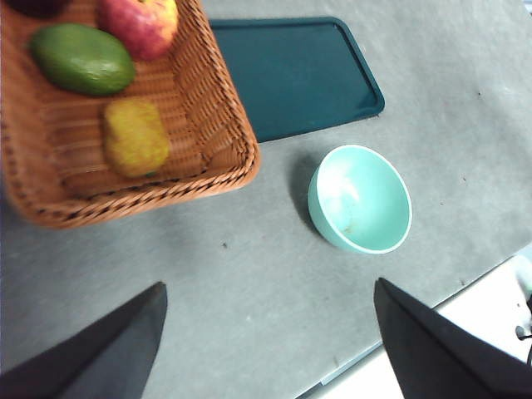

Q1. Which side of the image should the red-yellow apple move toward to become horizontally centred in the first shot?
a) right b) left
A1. a

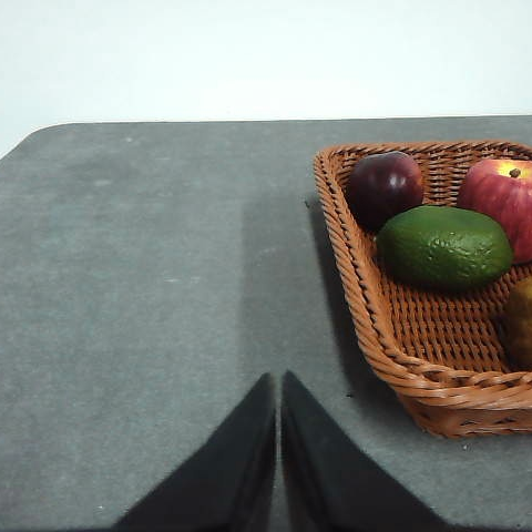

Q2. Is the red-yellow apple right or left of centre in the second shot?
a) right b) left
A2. a

